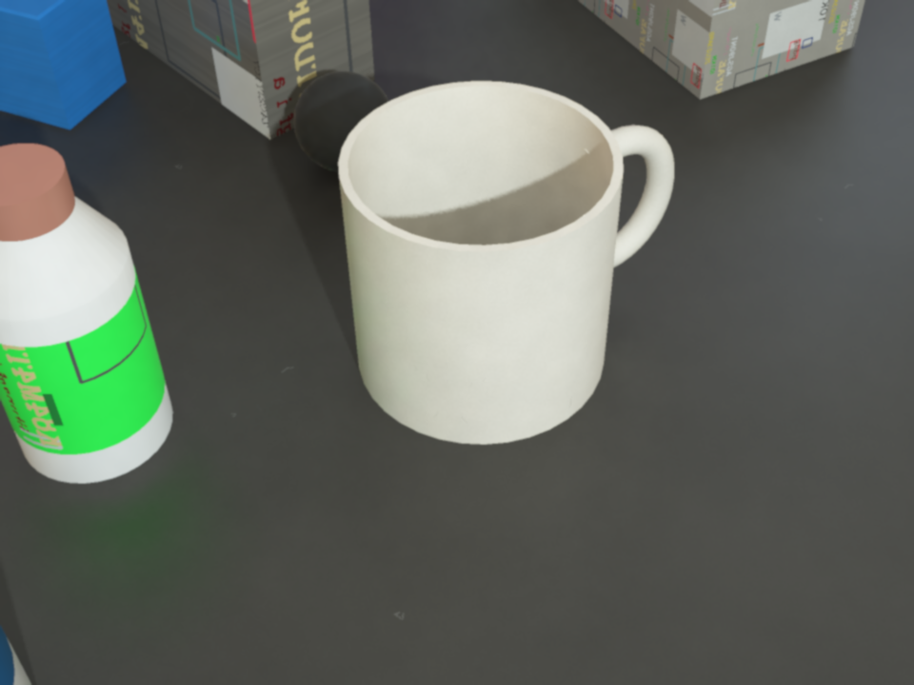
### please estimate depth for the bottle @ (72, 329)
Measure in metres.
Depth: 0.360 m.

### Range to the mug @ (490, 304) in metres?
Approximately 0.369 m.

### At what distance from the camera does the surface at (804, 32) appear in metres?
Its depth is about 0.568 m.

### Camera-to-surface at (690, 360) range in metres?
It's 0.443 m away.

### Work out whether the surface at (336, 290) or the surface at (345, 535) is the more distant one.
It would be the surface at (336, 290).

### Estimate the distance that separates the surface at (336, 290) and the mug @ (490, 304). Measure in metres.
Around 0.119 m, point to point.

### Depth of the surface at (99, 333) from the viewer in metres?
It's about 0.367 m away.

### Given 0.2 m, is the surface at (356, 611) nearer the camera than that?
No.

